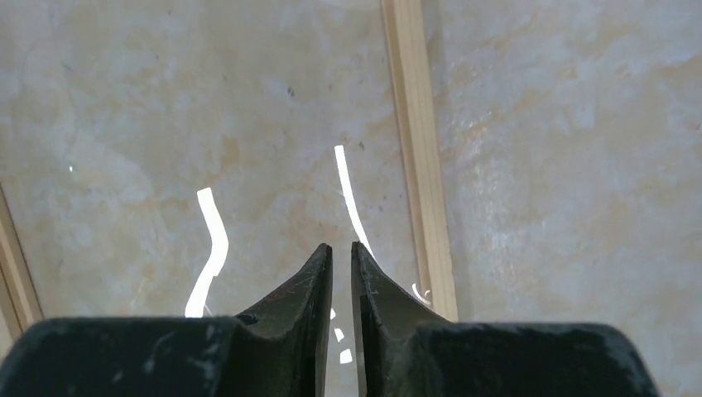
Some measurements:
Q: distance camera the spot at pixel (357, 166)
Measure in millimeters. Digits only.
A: 232
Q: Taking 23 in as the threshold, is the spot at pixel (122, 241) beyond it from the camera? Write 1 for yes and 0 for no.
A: 0
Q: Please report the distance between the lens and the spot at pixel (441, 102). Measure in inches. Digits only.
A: 8.6
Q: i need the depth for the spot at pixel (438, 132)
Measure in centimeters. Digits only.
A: 22.2
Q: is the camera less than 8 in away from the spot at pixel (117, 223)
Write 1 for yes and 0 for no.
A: 0
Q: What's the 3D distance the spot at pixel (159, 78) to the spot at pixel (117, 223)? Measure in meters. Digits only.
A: 0.110
